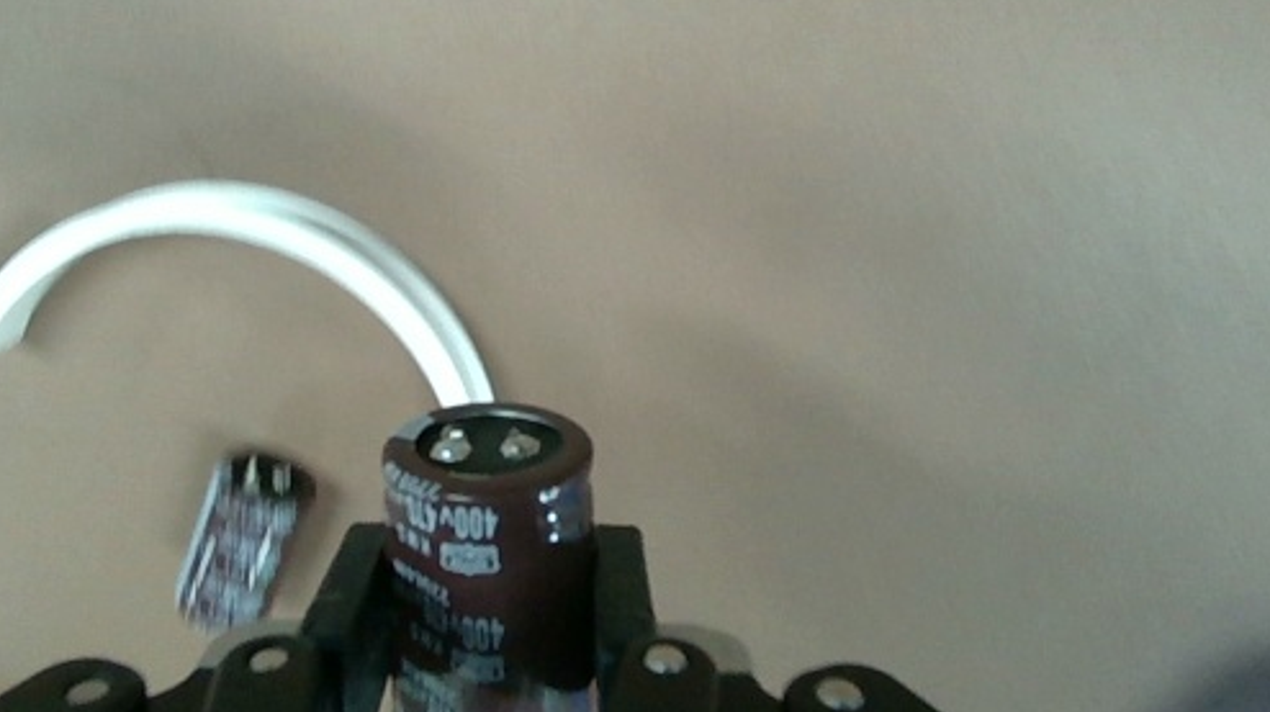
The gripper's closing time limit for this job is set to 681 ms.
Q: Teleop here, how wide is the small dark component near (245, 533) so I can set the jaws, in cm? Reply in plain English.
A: It's about 2.7 cm across.
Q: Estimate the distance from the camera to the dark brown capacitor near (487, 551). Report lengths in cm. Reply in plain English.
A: Close to 13.5 cm.
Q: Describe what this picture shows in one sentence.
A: A black gripper holds a dark brown cylindrical capacitor with two metal terminals above a tan surface, where a smaller capacitor and a curved white strip are also visible.
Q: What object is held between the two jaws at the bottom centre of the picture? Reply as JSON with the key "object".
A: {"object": "capacitor"}
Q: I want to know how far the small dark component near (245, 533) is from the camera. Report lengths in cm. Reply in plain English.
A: About 28.5 cm from the camera.
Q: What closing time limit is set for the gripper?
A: 681 ms
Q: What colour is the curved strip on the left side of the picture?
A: White
